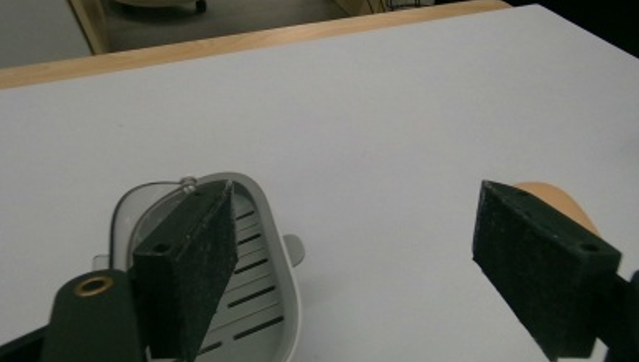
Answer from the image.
Question: Which is closer to where the photo was taken from, the spot at pixel (266, 298) or the spot at pixel (218, 22)?
Answer: spot at pixel (266, 298)

Question: How far is the spot at pixel (266, 298) located from the spot at pixel (352, 203)? Use inches. A rough figure will do. Digits only.
Answer: 5

Question: I'd like to know the distance between the grey slotted dish at pixel (258, 276) and the spot at pixel (88, 241). Use inches. A rough figure will do. Digits only.
Answer: 5

Question: Estimate the distance between the camera and the spot at pixel (352, 203). Use inches. A rough figure will do. Digits only.
Answer: 11

Question: Camera-to-spot at pixel (329, 274) range? Use inches. A rough figure will do. Digits only.
Answer: 9

Question: Report the depth value at the grey slotted dish at pixel (258, 276). Use inches. A rough figure will do. Digits only.
Answer: 7

Question: What's the camera depth reading for the spot at pixel (208, 42)? Use inches. A rough figure will do. Digits only.
Answer: 18

